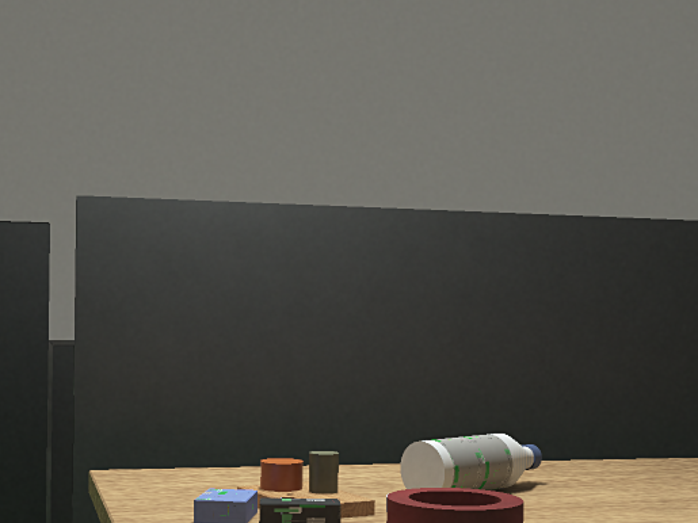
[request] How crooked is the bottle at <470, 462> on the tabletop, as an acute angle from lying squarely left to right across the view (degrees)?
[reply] 45
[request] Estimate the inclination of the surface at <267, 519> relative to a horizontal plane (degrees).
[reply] 90
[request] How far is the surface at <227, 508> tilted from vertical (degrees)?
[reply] 1
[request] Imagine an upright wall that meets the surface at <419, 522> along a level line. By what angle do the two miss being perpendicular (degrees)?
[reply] 90
